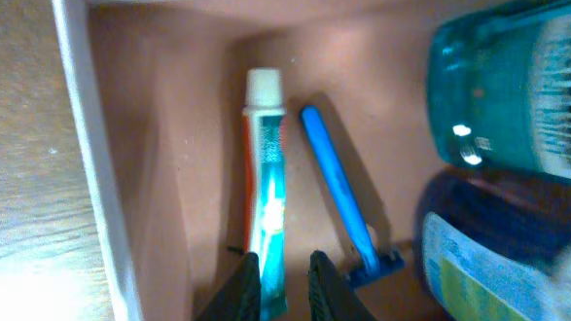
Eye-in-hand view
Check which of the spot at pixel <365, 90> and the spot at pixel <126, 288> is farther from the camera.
the spot at pixel <365, 90>
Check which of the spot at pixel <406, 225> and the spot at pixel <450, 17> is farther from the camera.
the spot at pixel <406, 225>
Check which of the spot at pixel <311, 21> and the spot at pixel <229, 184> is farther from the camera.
the spot at pixel <229, 184>
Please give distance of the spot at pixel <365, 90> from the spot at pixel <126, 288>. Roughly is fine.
15 centimeters
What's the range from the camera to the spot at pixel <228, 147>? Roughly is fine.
18 centimeters
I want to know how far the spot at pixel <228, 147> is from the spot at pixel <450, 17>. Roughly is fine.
14 centimeters
